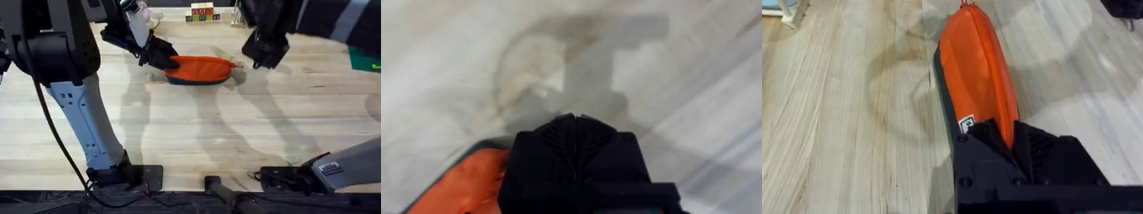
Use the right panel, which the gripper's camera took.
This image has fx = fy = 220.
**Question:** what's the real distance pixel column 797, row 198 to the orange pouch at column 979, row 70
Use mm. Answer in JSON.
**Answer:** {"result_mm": 220}

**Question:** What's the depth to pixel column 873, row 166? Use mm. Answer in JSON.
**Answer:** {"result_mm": 240}

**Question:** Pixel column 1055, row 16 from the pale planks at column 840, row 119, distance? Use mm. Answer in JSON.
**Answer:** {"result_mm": 415}

